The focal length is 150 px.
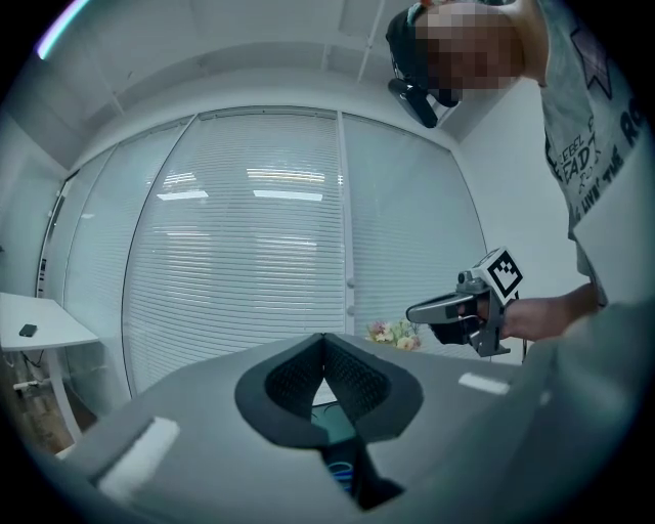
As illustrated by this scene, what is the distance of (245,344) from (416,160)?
1.45 metres

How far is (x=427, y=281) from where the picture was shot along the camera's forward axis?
0.68 metres

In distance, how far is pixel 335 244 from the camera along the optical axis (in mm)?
647

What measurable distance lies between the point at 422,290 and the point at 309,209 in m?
0.65

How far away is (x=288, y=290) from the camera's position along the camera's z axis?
0.57 metres

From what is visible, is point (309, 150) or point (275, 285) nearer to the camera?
point (275, 285)

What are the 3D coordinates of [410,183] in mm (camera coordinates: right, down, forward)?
(517, -465, 819)

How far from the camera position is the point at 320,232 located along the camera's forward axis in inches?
25.49

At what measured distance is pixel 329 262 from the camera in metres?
0.62

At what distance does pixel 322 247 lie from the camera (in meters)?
0.64

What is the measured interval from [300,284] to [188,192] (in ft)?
2.36

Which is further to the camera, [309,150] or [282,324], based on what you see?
[309,150]

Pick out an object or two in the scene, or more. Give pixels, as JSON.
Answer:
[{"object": "scissors", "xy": [341, 475]}]

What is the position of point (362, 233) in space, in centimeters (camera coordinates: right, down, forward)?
(16.5, -11.7, 68.1)

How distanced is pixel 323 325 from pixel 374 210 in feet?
1.89

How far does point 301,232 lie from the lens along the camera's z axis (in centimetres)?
63.3

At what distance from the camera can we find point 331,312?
58.3cm

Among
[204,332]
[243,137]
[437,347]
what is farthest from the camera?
[243,137]
